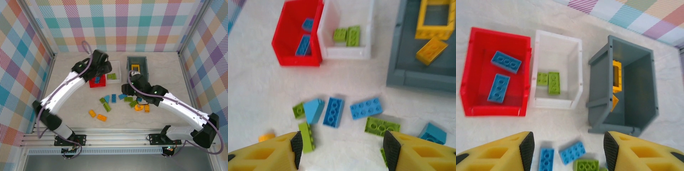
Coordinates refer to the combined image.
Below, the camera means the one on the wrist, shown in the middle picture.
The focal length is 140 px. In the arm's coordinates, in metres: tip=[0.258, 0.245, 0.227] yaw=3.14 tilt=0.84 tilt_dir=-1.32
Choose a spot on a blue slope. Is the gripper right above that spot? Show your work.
Blue slope: at (312, 110)
Going straight down, the gripper lands at: (370, 137)
Error right in the picture ≈ -0.120 m
Error up in the picture ≈ 0.058 m
Picture right, in the arm's axes = (cos(yaw), sin(yaw)) = (cos(3.14), sin(3.14)) = (-1.000, 0.002)
Picture up, in the arm's axes = (-sin(yaw), cos(yaw)) = (-0.002, -1.000)
Move = error right * picture right + error up * picture up = -0.120 * (-1.000, 0.002) + 0.058 * (-0.002, -1.000) = (0.120, -0.058) m
Goal = tip + move = (0.258, 0.245) + (0.120, -0.058) = (0.378, 0.187) m
Distance to move = sqrt(0.120^2 + (-0.058)^2) = 0.133 m
Lined up (within 0.02 m)? 0.133 >= 0.02, so no
